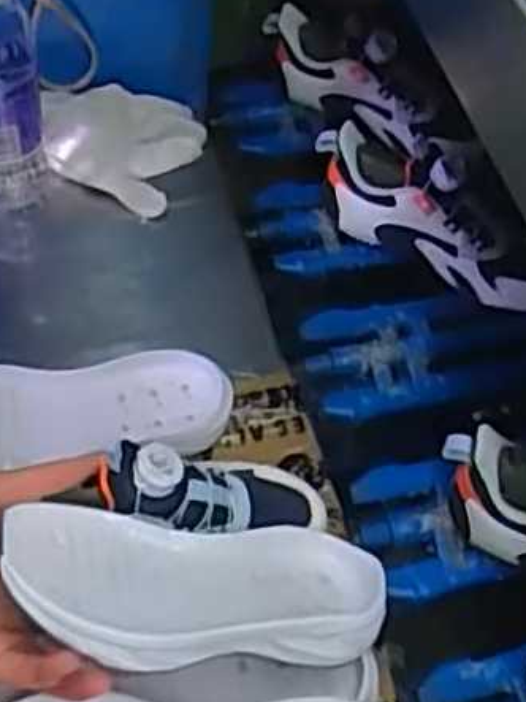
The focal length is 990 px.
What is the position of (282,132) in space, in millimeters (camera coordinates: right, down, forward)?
(18, -202, 894)

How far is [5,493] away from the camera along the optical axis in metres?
0.540

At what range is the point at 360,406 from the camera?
76.9 centimetres

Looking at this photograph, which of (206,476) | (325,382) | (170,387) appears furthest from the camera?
(325,382)

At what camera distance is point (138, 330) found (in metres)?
0.795

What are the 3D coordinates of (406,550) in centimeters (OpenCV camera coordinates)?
(10.0, 13.7, 70.6)

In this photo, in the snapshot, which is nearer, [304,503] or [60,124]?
[304,503]

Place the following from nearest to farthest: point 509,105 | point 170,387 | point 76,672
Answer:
point 76,672 < point 170,387 < point 509,105

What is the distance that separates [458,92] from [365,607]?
1.696 feet

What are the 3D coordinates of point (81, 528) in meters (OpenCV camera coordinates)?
(-0.100, 0.096, 0.566)

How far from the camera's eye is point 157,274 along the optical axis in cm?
78.9

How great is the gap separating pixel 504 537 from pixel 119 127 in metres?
0.434

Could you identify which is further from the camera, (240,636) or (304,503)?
(304,503)

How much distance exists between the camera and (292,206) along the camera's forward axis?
849mm

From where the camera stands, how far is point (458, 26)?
0.855m

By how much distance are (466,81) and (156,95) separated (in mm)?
289

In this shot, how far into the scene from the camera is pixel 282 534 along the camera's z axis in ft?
1.970

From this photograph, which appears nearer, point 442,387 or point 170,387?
point 170,387

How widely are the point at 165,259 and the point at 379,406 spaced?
0.683ft

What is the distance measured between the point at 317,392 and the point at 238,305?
0.204m

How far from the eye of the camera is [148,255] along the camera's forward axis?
2.554 feet

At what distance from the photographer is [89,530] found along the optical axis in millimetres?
567

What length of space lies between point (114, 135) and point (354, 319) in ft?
0.811
